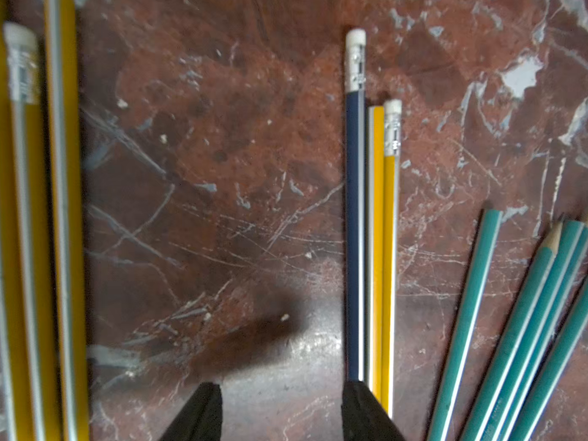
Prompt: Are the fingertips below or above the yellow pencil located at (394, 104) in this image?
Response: below

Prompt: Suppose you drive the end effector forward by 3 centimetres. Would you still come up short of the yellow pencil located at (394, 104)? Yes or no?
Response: yes

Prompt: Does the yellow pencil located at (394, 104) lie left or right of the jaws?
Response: right

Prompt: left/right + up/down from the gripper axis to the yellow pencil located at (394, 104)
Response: right by 4.2 centimetres, up by 8.1 centimetres

